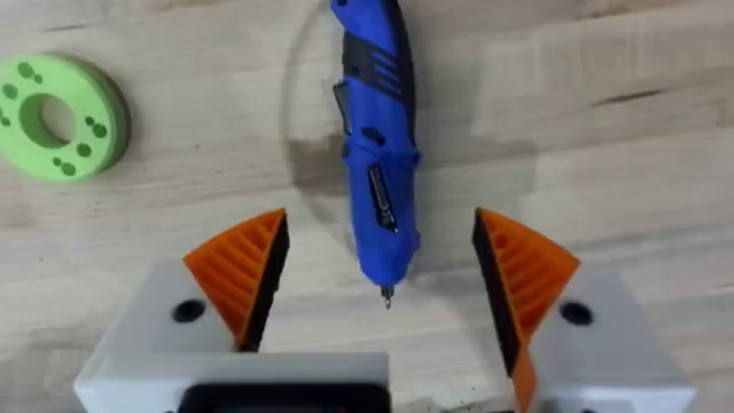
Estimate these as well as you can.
Estimate how far the screwdriver @ 375,138 lies from the spot at pixel 205,135 in the physical scene. [mm] Tell me briefly. Answer: ~132 mm
How far is the spot at pixel 112,173 beyond the screwdriver @ 375,138 as seen from the camera, in mm? Tell me briefly. Answer: Looks like 44 mm.
If you stretched a string from the spot at pixel 294,246 straight to the spot at pixel 112,173, how long would it be, in mm? Answer in a sentence. Answer: I'd say 149 mm.
Between the spot at pixel 686,26 and the spot at pixel 37,386, which is nearer the lens? Answer in a sentence. Answer: The spot at pixel 686,26 is nearer the lens.
distance from camera to the spot at pixel 429,40, in mm? Answer in a sentence. Answer: That's 299 mm.
Based on this photo, what's the distance between the spot at pixel 429,40 and the spot at pixel 686,26, in mm? Answer in a sentence. Answer: I get 184 mm.
Next, the distance between the spot at pixel 37,386 and the spot at pixel 526,194. [mm] Tell me briefly. Answer: Somewhere around 461 mm.
